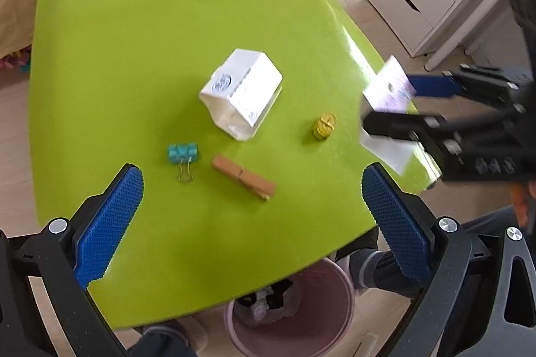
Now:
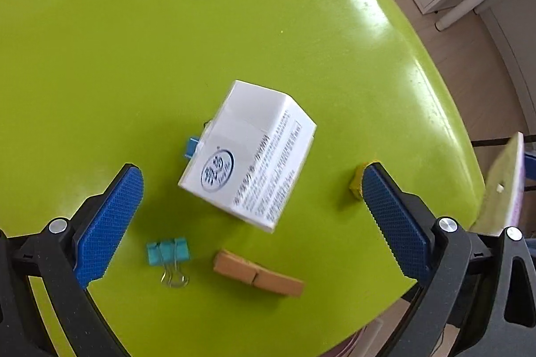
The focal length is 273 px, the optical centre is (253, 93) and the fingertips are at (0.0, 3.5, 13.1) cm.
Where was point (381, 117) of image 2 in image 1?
[335, 88]
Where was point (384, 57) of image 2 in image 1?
[339, 54]
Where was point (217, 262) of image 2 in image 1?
[215, 158]
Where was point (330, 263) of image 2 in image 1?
[298, 181]
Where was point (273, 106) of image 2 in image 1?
[254, 57]
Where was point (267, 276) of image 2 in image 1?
[249, 174]
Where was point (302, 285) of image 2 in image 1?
[273, 184]
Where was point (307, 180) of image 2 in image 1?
[280, 120]
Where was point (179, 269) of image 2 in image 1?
[189, 168]
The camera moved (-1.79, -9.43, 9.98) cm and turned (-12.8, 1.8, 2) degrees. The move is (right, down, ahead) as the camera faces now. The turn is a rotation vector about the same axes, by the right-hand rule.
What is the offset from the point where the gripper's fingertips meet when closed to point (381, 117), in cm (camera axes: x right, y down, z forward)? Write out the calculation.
In image 1: (335, 88)
Lens distortion: large, but it mostly cancels out here
Without the rotation = (335, 88) rotated by (12.8, -1.8, -2) degrees = (327, 23)
Shift in y = 23 − 117 = -94 px
Pixels from centre = 23 − 93 = -70 px
Depth = (focal length × move down − pixels from centre × move ahead) / shift = (273 × (-9.43) − (-70) × 9.98) / (-94) = (-2574.39 − (-698.6)) / (-94) = -1875.79 / (-94) = 20.0 cm
Right of the camera ≈ 10.3 cm
Down from the camera ≈ 1.8 cm
Offset = (right, down, depth) − fingertips = (10.3, 1.8, 20.0) − (0.0, 3.5, 13.1) = (10.3, -1.7, 6.9) cm
Between the fingers? no
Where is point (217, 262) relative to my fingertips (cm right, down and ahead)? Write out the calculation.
In image 1: (215, 158)
Lens distortion: too large to triangulate
Depth ≈ 13.8 cm
Right of the camera ≈ -2.1 cm
Down from the camera ≈ 9.9 cm
Offset = (right, down, depth) − fingertips = (-2.1, 9.9, 13.8) − (0.0, 3.5, 13.1) = (-2.1, 6.4, 0.7) cm
Between the fingers? no
